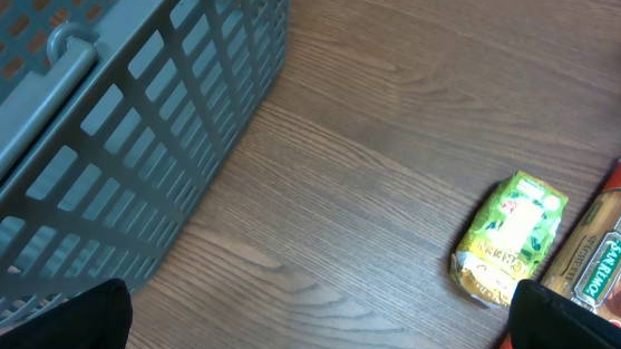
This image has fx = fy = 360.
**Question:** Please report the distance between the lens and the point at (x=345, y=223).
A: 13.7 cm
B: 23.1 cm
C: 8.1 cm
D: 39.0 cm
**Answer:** D

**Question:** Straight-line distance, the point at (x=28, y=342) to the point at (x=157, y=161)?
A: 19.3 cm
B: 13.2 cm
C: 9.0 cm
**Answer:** A

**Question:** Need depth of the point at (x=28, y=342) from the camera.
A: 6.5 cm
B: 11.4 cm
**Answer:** A

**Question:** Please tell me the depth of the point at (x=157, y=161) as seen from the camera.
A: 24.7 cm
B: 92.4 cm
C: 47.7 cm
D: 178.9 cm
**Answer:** A

